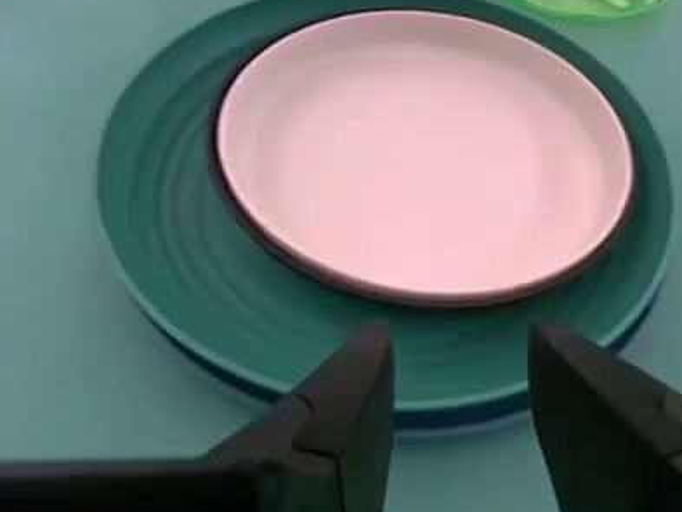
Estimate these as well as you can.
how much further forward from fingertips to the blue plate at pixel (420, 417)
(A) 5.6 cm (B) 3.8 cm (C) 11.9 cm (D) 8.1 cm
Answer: A
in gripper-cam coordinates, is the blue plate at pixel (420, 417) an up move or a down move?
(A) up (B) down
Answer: B
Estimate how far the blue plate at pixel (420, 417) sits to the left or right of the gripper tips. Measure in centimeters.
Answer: Left 0.4 cm
